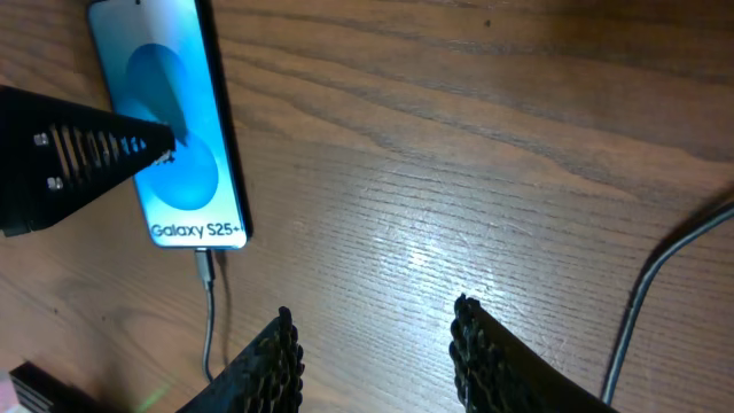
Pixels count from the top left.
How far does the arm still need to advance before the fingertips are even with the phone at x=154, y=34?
17.3 cm.
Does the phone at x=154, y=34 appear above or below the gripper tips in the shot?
Above.
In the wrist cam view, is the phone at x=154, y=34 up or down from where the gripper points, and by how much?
Up: 7.2 cm.
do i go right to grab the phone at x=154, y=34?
Nope.
